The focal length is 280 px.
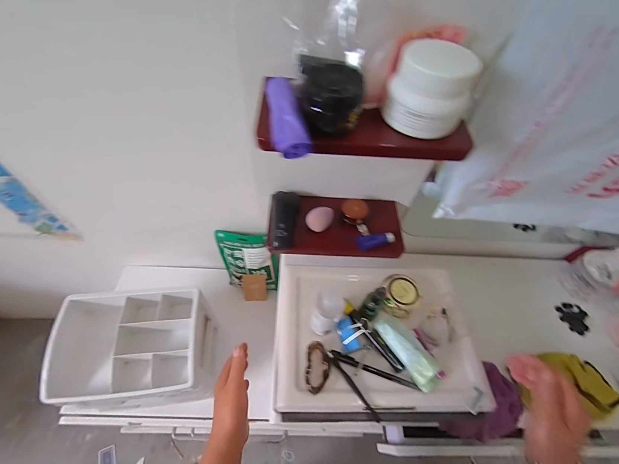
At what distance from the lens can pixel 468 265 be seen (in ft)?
2.720

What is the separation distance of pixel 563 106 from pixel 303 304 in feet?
1.566

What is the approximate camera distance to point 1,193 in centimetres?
63.0

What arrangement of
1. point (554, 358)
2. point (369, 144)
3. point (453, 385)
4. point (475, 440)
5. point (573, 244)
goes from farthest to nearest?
point (573, 244) → point (554, 358) → point (475, 440) → point (453, 385) → point (369, 144)

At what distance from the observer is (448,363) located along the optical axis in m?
0.439

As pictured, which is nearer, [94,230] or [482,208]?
[482,208]

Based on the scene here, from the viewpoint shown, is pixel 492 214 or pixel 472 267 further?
pixel 472 267

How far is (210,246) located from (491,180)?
679 millimetres

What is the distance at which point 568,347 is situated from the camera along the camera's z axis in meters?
0.699

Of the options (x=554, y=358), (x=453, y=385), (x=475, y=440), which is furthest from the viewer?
(x=554, y=358)

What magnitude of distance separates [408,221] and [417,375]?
0.552m

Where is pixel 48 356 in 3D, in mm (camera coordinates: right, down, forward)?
(-500, 238, 539)

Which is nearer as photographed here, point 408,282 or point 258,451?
point 408,282

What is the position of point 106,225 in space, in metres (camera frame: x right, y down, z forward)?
(-0.567, -0.017, 0.785)

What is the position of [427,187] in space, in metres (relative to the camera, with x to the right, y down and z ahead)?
(0.257, -0.096, 0.614)

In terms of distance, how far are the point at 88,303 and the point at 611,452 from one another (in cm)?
113.4

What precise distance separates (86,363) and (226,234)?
39.3 cm

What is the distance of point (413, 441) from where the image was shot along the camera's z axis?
58.1cm

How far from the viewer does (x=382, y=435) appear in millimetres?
657

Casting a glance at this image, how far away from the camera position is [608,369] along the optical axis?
65.2 cm

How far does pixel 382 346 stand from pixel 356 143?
31.1 cm

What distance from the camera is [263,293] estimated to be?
0.815 metres

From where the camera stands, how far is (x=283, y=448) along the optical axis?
110.2 centimetres
